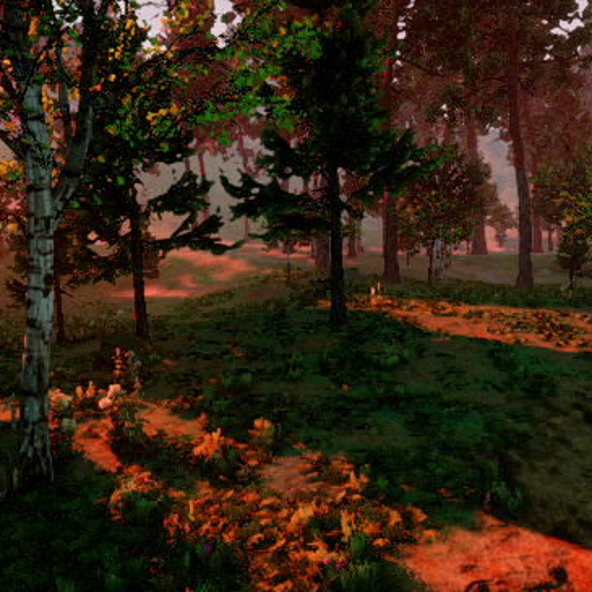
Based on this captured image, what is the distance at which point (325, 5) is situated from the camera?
15.5m

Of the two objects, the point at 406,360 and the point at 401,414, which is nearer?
the point at 401,414

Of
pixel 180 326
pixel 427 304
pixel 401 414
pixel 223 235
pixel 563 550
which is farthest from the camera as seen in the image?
pixel 223 235

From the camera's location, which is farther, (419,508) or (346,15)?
(346,15)

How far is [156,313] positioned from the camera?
90.2ft

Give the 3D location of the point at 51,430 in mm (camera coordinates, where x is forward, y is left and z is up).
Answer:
(7631, 3560, -1918)

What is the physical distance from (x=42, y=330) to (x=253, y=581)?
411cm

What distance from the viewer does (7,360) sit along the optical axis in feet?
51.1

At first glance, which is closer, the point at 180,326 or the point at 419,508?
the point at 419,508

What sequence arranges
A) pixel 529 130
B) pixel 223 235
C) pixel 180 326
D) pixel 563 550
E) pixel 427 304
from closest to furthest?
pixel 563 550, pixel 427 304, pixel 180 326, pixel 529 130, pixel 223 235

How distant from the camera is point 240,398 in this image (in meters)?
10.8

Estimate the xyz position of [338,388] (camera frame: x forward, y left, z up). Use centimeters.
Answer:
(1119, -87, -191)

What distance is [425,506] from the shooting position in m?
6.50

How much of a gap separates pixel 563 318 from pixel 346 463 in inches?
485

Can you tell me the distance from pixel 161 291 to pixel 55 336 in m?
19.5

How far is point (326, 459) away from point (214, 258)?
38145 millimetres

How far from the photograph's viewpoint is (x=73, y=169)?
679 centimetres

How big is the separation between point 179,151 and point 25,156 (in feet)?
26.2

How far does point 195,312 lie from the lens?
27232 millimetres

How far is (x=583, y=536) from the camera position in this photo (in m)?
5.88

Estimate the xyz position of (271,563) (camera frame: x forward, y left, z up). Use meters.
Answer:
(5.30, 0.25, -2.59)

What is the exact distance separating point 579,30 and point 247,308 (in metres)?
26.6

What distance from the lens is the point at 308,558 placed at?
215 inches
